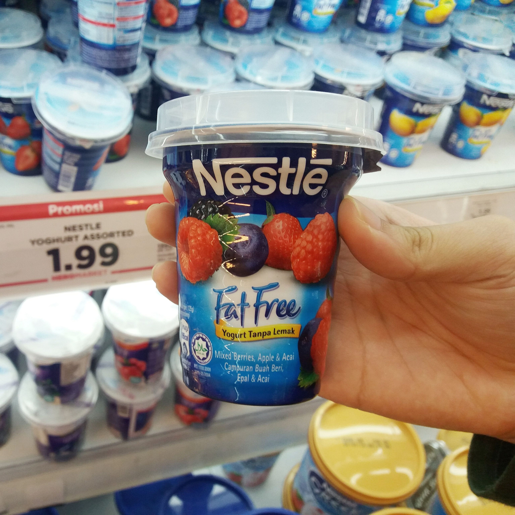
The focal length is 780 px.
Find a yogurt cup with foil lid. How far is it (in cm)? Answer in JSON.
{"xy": [79, 123], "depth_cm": 56.1}
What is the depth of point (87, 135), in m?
0.556
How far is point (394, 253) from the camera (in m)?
0.519
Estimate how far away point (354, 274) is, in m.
0.666
